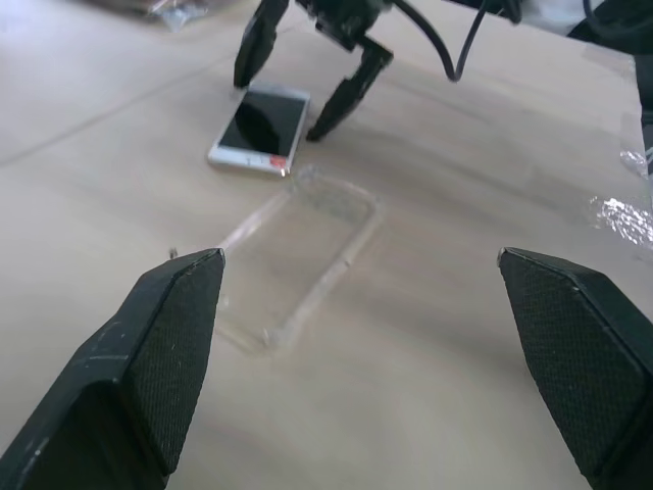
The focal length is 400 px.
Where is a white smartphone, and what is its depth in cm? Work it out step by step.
Position in the image: (259, 140)
Edge pixels: (230, 120), (299, 137)
Span in pixels = sqrt((299 - 230)^2 + (137 - 120)^2) = 71 px
Actual span: about 5.2 cm
Distance from the camera = focal length * actual span / span in pixels = 400 * 5.2 / 71 = 29.3 cm
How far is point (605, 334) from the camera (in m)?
0.062
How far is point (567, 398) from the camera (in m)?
0.072
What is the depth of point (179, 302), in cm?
7.2
